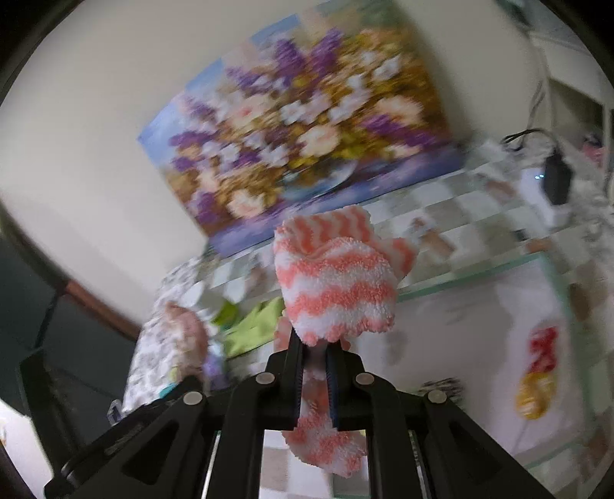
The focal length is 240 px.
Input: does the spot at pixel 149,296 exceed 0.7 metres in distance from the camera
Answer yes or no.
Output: Yes.
